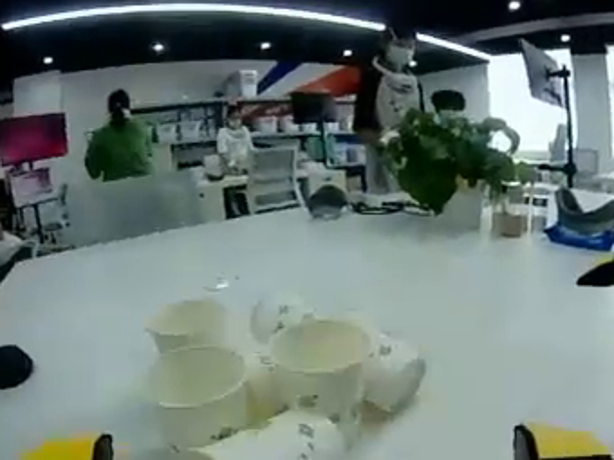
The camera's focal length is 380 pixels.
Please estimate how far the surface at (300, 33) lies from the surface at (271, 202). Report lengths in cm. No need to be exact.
328 centimetres

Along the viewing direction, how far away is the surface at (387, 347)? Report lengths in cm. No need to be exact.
29 centimetres.

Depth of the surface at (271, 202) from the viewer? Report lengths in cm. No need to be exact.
Around 323 centimetres.

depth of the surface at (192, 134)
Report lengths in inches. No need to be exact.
It's 201 inches away.

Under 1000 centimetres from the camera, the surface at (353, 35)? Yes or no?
Yes

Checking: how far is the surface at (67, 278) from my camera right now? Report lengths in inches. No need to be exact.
It's 30 inches away.

